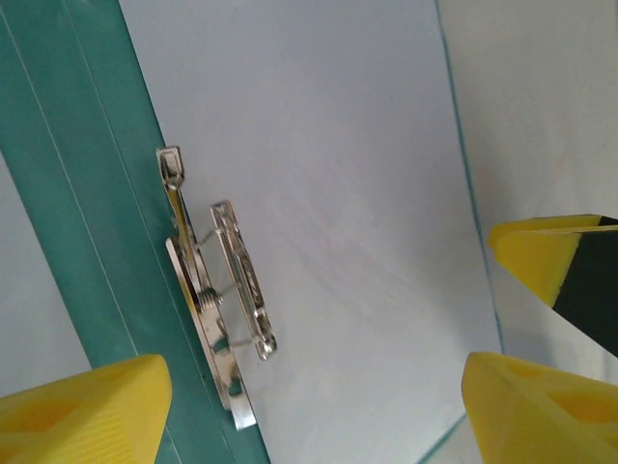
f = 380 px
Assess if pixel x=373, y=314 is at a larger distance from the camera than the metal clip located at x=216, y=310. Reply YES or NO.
YES
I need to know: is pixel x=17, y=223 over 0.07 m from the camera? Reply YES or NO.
YES
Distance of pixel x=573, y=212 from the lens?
39.7 cm
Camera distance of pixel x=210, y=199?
17.0 cm
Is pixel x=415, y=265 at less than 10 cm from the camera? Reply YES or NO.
NO
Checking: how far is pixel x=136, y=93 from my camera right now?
15.2 cm
